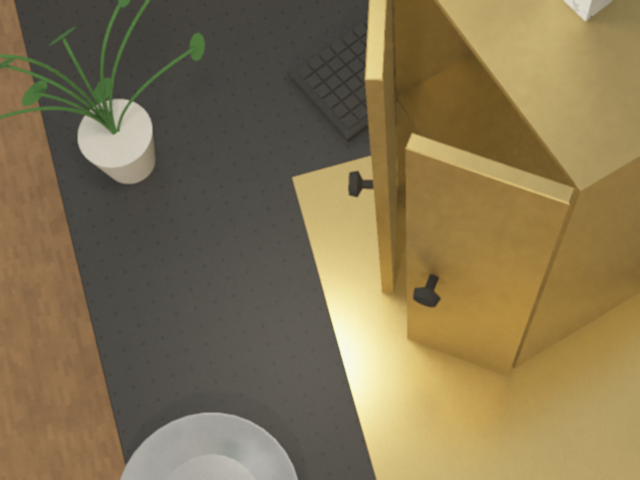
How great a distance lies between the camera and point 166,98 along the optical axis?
1496 millimetres

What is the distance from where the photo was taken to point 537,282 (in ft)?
3.248

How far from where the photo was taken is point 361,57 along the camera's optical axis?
147.6 cm

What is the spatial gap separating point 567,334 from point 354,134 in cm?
37.2

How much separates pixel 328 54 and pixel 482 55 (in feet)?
2.102

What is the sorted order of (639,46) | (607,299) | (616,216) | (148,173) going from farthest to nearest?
(148,173) → (607,299) → (616,216) → (639,46)

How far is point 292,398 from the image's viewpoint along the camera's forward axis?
1.343 meters

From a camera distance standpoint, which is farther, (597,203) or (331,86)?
(331,86)

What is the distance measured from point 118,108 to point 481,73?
1.592ft

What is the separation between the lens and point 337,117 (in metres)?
1.452

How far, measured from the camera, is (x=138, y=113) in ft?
4.581

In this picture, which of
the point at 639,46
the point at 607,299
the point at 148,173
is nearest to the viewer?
the point at 639,46

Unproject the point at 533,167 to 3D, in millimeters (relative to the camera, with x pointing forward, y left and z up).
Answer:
(1119, -214, 73)

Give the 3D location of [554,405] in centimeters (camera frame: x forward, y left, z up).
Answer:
(131.4, -27.6, -19.5)

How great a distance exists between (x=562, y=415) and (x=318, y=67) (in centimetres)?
54.6

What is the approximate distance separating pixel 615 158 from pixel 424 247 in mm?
245

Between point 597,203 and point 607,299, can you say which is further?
point 607,299

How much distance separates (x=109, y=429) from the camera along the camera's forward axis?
83.93 inches

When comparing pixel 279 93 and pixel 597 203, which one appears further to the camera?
pixel 279 93

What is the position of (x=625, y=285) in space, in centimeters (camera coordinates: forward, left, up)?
(125.7, -34.4, -5.1)

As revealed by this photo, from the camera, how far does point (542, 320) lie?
1.165m

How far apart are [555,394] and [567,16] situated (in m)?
0.583

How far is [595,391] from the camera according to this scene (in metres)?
1.316
